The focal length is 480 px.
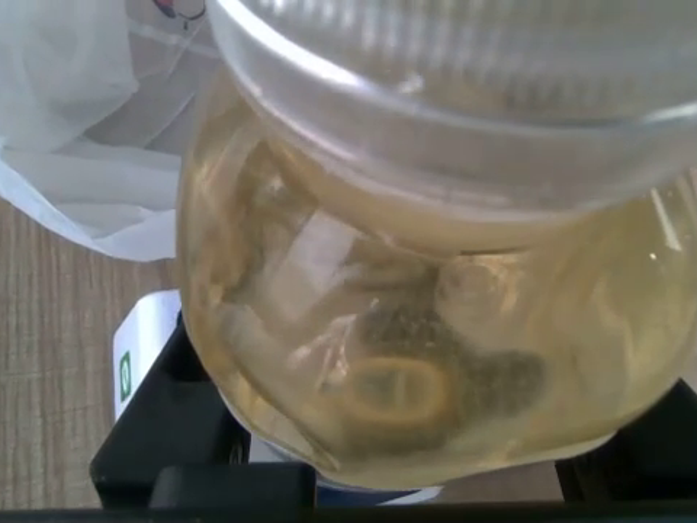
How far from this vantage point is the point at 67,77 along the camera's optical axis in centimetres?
22.3

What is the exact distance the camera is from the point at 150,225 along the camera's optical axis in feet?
0.542

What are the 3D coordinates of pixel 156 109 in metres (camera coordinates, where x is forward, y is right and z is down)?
(0.251, -0.103, -0.081)

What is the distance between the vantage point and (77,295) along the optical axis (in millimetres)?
201

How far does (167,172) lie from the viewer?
0.232 metres

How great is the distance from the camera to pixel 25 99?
197mm

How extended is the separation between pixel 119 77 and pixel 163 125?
0.109 feet

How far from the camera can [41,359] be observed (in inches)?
7.21

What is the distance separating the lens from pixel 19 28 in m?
0.199

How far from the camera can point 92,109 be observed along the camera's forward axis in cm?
23.5

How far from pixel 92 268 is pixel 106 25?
12.5 cm

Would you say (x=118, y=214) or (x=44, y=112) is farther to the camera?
(x=44, y=112)

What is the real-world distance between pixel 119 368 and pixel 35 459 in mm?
41

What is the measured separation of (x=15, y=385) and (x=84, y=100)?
139 millimetres

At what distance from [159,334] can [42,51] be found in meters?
0.147

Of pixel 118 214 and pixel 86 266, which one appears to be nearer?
pixel 118 214

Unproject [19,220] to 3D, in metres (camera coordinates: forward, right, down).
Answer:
(0.203, -0.143, -0.018)

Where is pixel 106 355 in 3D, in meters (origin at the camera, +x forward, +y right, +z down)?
(0.196, -0.101, 0.039)

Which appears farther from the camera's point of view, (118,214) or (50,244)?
(50,244)

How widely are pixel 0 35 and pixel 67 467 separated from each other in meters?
0.173

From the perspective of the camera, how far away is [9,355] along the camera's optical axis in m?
0.179
